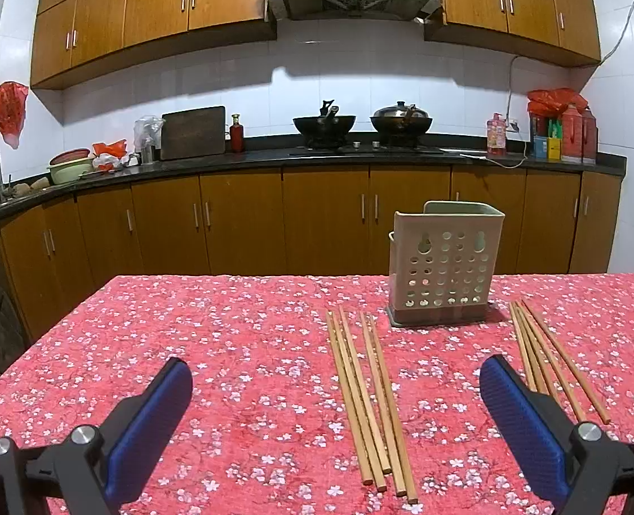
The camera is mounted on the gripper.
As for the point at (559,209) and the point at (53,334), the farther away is the point at (559,209).
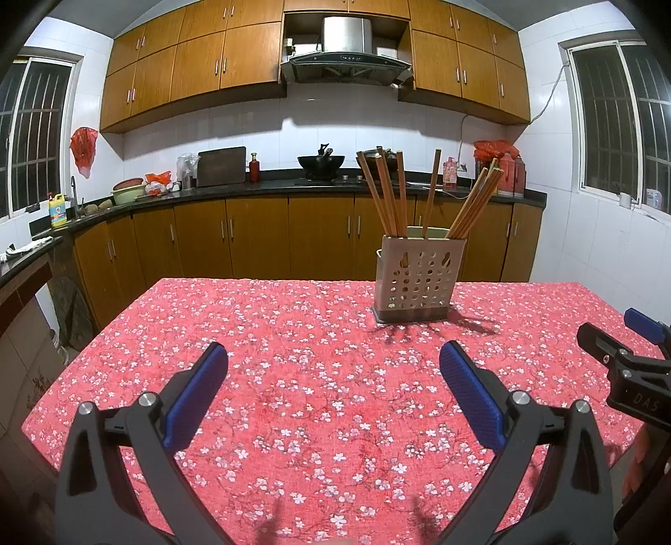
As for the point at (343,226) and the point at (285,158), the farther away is the point at (285,158).
